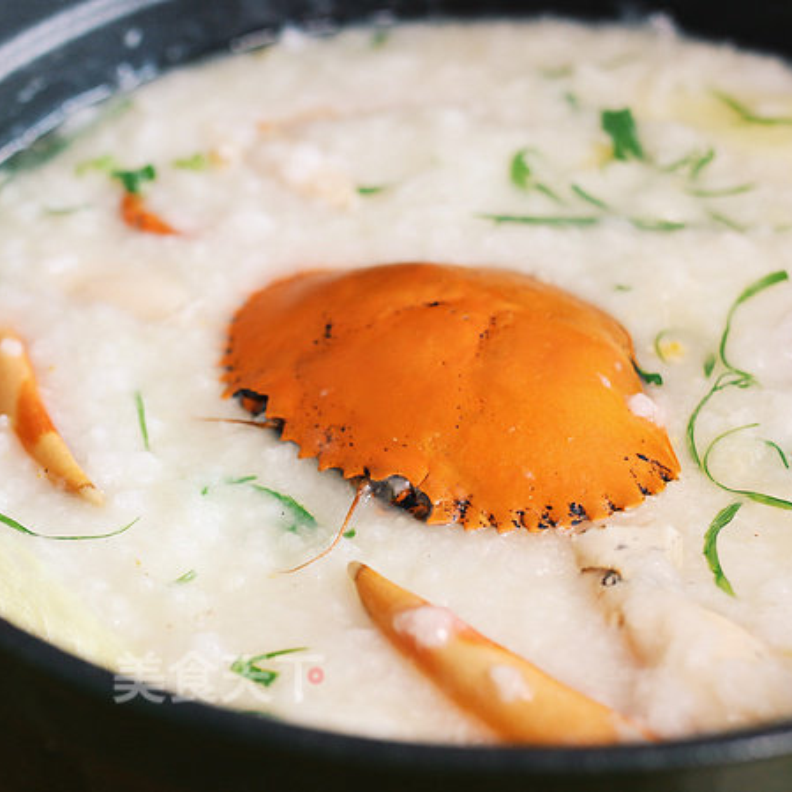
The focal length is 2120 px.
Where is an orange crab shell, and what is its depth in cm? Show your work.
Position in the image: (452, 390)
Edge pixels: (230, 330), (678, 461)
Apparent size = √((678 − 230)² + (461 − 330)²) = 467 px
True size ≈ 10.0 cm
Depth = focal length × true size ÷ apparent size = 2120 × 10.0 ÷ 467 = 45.4 cm
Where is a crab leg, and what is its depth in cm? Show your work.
Position in the image: (489, 672)
Edge pixels: (351, 574), (651, 736)
Apparent size = √((651 − 351)² + (736 − 574)²) = 341 px
True size ≈ 6.5 cm
Depth = focal length × true size ÷ apparent size = 2120 × 6.5 ÷ 341 = 40.4 cm
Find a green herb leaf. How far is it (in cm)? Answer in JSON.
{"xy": [53, 537], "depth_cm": 45.0}
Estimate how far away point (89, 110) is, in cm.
58.2
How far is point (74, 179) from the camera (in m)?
0.556
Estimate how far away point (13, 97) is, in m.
0.557
